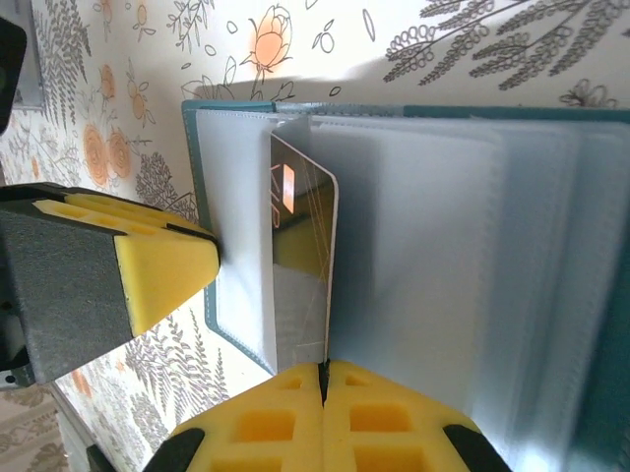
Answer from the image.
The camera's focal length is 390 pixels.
What's the z-distance of the black credit card at (299, 236) from the camera? 109 millimeters.
What's the z-distance of the spot at (255, 315) from the camera? 157 millimeters.
What's the z-distance of the spot at (512, 127) from the camera? 78 millimeters.
